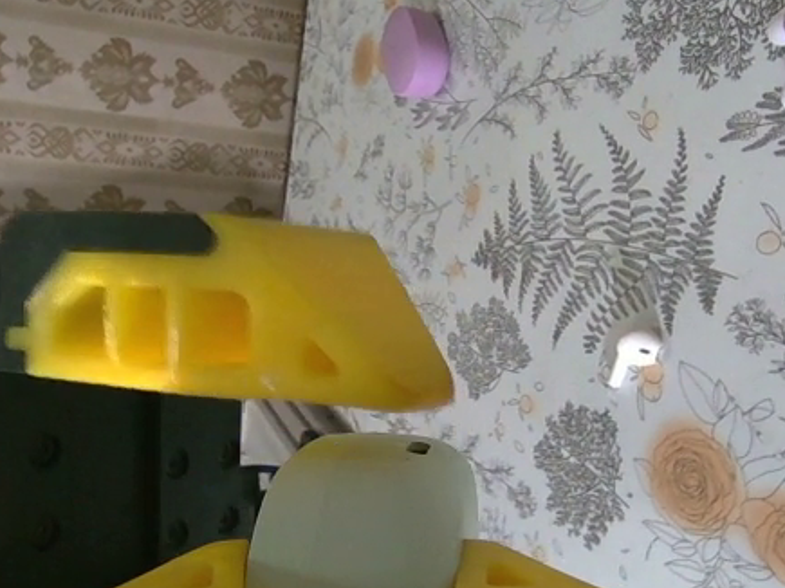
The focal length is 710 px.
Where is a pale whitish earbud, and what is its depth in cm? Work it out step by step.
Position in the image: (636, 349)
Edge pixels: (612, 367), (658, 336)
Size in pixels = sqrt((658 - 612)**2 + (367 - 336)**2) = 55 px
Physical size ~ 2.3 cm
Distance from the camera = focal length * physical size / size in pixels = 710 * 2.3 / 55 = 29.7 cm
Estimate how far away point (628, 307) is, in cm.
29.0
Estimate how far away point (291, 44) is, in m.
0.737
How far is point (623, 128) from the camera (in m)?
0.295
